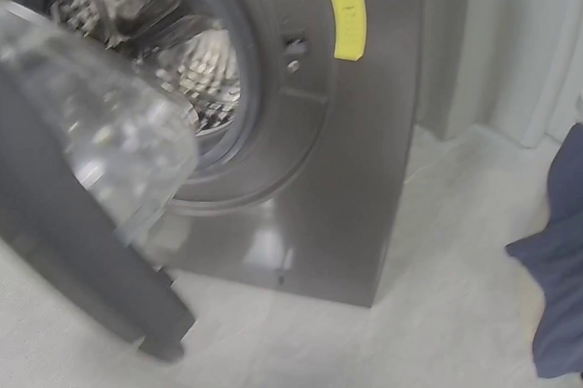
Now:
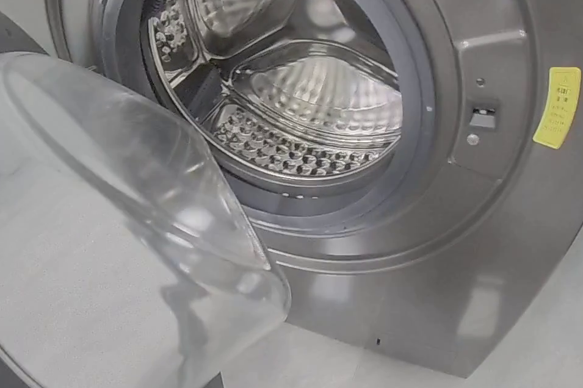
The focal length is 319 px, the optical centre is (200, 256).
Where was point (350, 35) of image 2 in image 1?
hidden
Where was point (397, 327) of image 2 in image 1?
[292, 263]
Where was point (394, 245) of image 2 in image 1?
[263, 179]
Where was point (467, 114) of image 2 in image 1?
[283, 46]
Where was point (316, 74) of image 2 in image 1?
[212, 46]
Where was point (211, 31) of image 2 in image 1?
[119, 15]
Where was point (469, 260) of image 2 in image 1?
[325, 180]
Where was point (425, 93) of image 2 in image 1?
[245, 35]
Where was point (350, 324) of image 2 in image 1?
[254, 267]
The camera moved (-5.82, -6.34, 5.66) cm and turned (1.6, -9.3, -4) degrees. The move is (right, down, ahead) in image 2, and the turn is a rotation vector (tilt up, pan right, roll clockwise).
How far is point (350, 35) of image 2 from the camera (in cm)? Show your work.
Same point in image 1: hidden, so can't triangulate
Depth: about 37.6 cm
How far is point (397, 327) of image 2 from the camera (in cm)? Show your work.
Same point in image 1: (292, 263)
Lens distortion: too large to triangulate
Depth: about 39.9 cm
